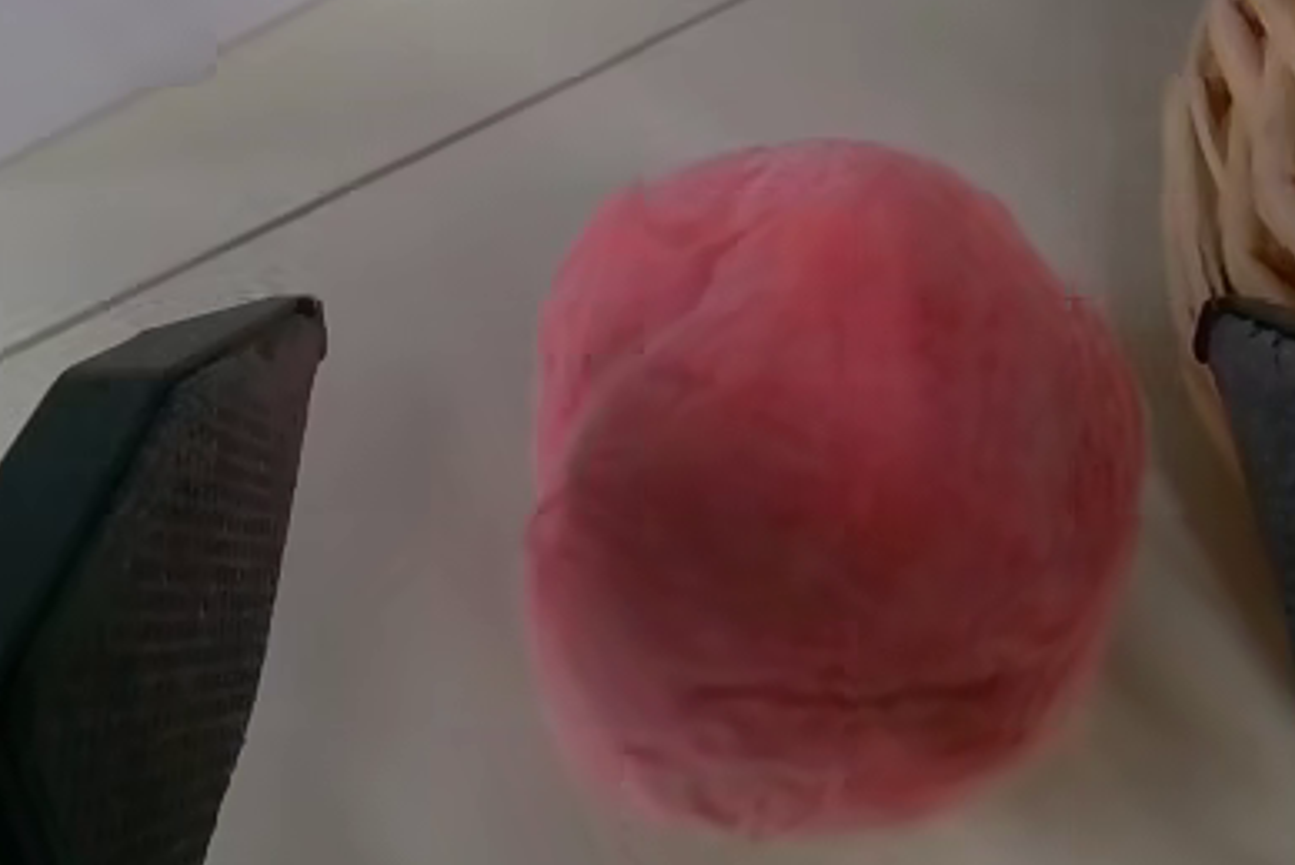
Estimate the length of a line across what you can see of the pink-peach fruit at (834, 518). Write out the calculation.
Physical size ≈ 5.6 cm
Endpoints: (815, 831), (858, 141)
Apparent size = sqrt((858 - 815)^2 + (831 - 141)^2) = 691 px
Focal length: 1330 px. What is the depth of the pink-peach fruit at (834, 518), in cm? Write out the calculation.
Depth = focal length * physical size / apparent size = 1330 * 5.6 / 691 = 10.8 cm
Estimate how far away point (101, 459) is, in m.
0.070
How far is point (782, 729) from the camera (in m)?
0.100
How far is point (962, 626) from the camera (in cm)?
10.0
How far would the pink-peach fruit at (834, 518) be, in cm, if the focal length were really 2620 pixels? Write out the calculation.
Depth = focal length * physical size / apparent size = 2620 * 5.6 / 691 = 21.2 cm
